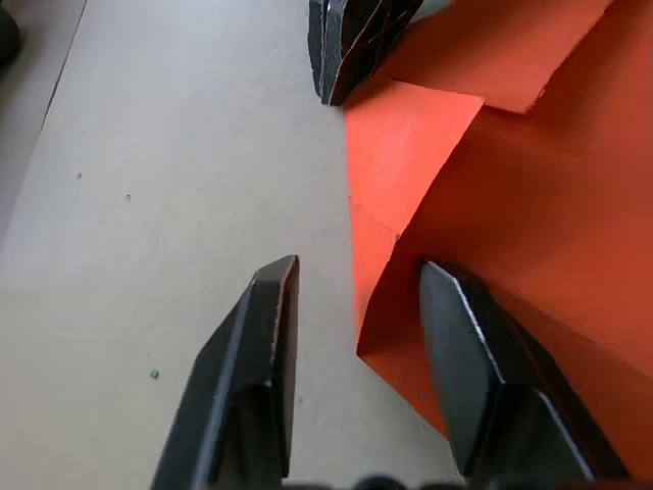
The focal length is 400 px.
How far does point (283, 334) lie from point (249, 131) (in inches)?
4.32

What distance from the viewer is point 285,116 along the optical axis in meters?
0.151

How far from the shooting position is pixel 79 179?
0.676 ft

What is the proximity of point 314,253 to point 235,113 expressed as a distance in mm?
78

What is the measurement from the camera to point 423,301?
0.092 m

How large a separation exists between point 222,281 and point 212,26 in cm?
13.1

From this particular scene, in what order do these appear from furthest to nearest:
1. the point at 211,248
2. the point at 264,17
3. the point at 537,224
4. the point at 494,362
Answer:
the point at 264,17 → the point at 211,248 → the point at 537,224 → the point at 494,362

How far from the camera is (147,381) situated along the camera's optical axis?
0.453ft

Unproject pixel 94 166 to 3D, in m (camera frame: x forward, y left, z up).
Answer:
(0.203, 0.118, 0.039)

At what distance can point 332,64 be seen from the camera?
12.4cm

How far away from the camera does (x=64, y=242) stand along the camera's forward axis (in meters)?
0.193

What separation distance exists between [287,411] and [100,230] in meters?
0.154

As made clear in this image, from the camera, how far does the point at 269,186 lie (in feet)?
0.469

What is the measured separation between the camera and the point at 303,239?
0.420ft

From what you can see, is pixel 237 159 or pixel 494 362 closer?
pixel 494 362

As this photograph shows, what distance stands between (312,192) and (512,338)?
0.270ft

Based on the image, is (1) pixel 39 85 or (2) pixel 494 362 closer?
(2) pixel 494 362

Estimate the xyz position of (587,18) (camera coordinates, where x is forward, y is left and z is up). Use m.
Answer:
(0.096, -0.063, 0.054)

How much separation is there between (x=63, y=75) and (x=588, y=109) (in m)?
0.293

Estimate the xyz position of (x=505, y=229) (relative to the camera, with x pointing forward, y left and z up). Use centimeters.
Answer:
(9.2, -4.1, 0.3)

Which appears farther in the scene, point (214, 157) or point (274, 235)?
point (214, 157)

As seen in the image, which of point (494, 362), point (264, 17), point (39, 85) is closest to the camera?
point (494, 362)

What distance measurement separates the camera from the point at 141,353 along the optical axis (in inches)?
5.67
